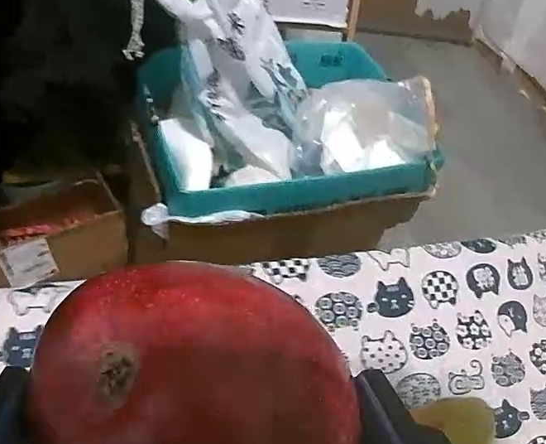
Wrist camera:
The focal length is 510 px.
Give me the range from the camera to the red fruit at x=193, y=417. Give it in millimetres.

approx. 83 millimetres

Find the difference in distance from the camera, point x=493, y=41 versus point x=306, y=295. Give it in millimetres.

approx. 1384 millimetres

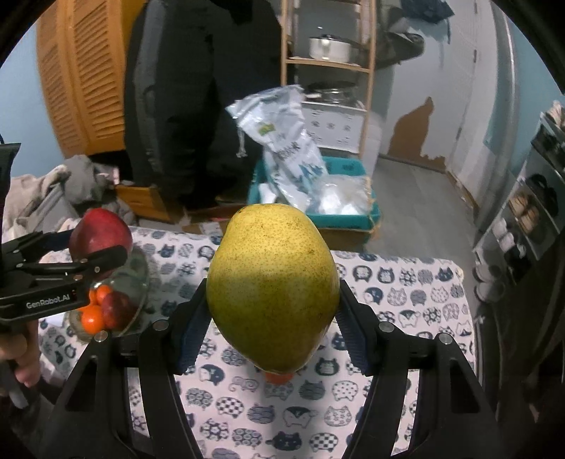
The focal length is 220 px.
Give me the range from the camera to the desk at x=406, y=282. Give it in millimetres.

approx. 367 millimetres

Find the difference in distance from the camera, point x=128, y=122 versus the yellow-green fruit at x=272, y=293. Give it in millimetres.

approx. 469 millimetres

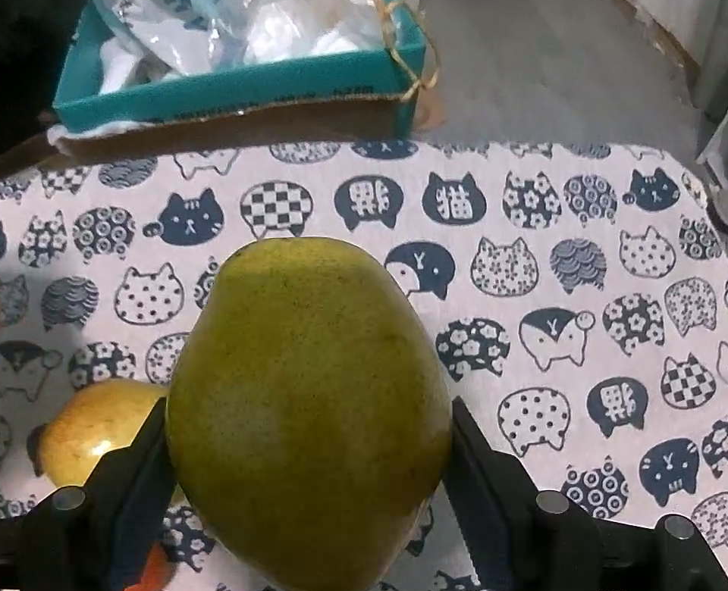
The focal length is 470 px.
Give me the range from the camera to the green mango at x=306, y=407. Give it in millimetres.

approx. 80 millimetres

Find the difference in distance from the camera, the teal box at x=208, y=92 versus the table at x=594, y=195. Give it in millimetres.

approx. 89 millimetres

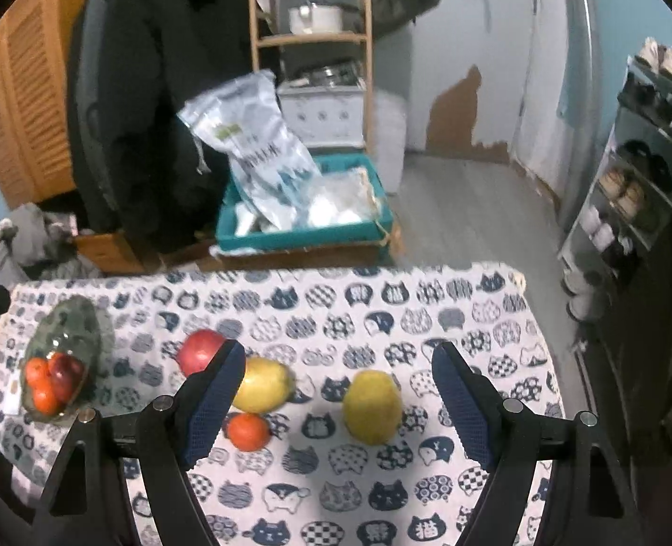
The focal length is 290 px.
Give me the range from the camera to the yellow-green fruit at x=371, y=407. Give it in millimetres.

approx. 264 millimetres

Find the difference in distance from the camera, point x=516, y=101 versus the loose tangerine at x=249, y=431. Give it in millimetres.

approx. 978 millimetres

